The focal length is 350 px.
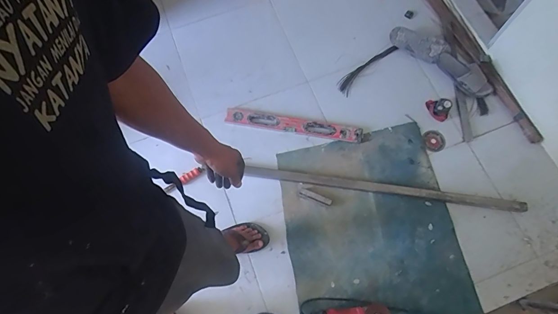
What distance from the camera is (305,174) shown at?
4.517ft

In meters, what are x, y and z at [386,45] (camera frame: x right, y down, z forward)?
(0.478, -0.496, 1.541)

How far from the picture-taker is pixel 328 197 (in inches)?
54.35

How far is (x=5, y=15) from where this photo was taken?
17.8 centimetres

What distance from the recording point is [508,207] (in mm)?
1357

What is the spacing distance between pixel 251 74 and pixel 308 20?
448 mm

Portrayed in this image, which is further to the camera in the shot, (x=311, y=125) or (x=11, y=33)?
(x=311, y=125)

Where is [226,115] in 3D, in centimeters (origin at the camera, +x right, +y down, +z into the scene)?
(-22.4, -17.6, 148.2)

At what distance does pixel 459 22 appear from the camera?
1.602m

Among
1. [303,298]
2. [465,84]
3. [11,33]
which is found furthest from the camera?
[465,84]

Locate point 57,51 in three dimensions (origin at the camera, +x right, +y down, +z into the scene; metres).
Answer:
(-0.137, -0.066, 0.215)

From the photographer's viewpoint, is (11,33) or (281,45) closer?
(11,33)

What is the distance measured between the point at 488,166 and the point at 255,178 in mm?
948

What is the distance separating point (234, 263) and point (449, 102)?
112.7 centimetres

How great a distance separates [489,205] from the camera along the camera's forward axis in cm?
135.4

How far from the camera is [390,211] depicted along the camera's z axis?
1.358m

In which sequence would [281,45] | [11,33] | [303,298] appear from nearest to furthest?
[11,33]
[303,298]
[281,45]

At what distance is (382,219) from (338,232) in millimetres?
177

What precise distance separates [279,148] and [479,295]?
924 mm

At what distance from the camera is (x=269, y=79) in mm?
1588

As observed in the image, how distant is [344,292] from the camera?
1271 mm

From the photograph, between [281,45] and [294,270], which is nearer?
[294,270]

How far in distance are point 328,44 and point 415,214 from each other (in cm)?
89.8
